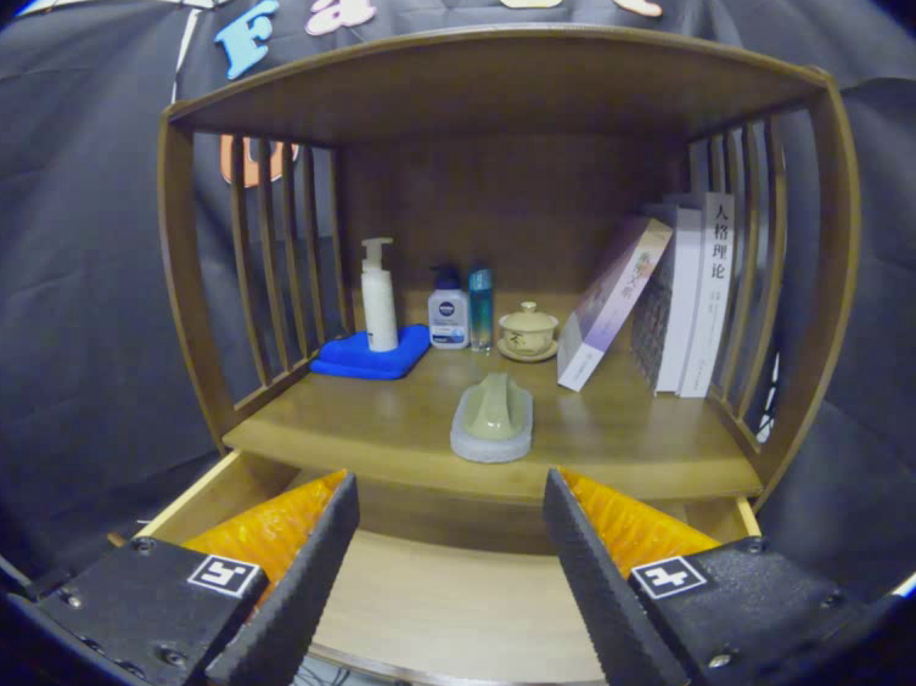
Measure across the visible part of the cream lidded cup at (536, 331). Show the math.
True size ≈ 8.2 cm
Edges: (498, 329), (558, 333)
Apparent size = sqrt((558 - 498)^2 + (333 - 329)^2) = 60 px
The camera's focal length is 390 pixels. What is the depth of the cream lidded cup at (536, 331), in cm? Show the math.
Distance = focal length * true size / apparent size = 390 * 8.2 / 60 = 53.3 cm
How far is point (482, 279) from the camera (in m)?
0.55
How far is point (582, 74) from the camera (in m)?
0.25
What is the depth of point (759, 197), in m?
0.28
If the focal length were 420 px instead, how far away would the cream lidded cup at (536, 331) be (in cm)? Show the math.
Distance = focal length * true size / apparent size = 420 * 8.2 / 60 = 57.4 cm
